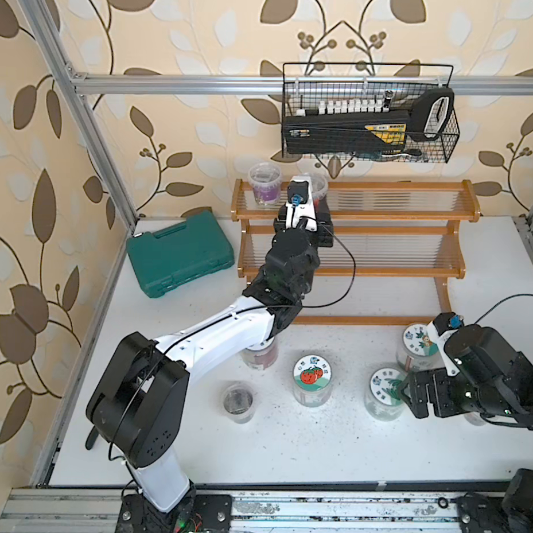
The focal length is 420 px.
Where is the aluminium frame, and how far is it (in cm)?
(74, 89), 93.7 cm
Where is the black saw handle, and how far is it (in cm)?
(425, 99), 84.0 cm
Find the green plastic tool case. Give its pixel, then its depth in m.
(180, 255), 1.115 m
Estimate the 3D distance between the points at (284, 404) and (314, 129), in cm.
57.0
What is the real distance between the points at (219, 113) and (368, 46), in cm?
37.1
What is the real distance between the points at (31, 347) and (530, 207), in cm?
131.2
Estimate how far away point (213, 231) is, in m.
1.152
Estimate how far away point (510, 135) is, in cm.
105.0
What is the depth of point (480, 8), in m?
0.832
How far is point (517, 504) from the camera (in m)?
0.652
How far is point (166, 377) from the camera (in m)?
0.461
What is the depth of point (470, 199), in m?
0.845
